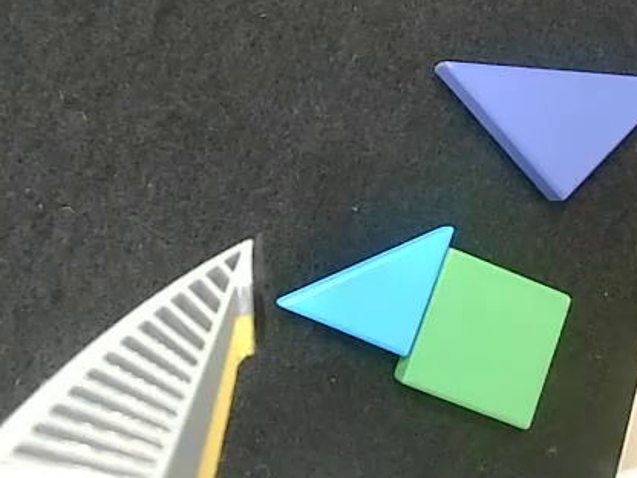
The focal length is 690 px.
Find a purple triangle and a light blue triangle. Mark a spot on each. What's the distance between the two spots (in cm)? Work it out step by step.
Purple triangle: at (561, 118), depth ≈ 17.9 cm
Light blue triangle: at (377, 290), depth ≈ 16.6 cm
Offset across the image ≈ 6.4 cm
Depth offset = 17.9 - 16.6 = 1.3 cm
Total distance = sqrt(offset across the image^2 + depth offset^2) = sqrt(6.4^2 + 1.3^2) = 6.5 cm
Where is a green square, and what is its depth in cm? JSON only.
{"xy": [487, 336], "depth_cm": 16.9}
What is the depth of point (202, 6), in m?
0.174
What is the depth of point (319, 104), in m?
0.176
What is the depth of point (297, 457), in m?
0.168
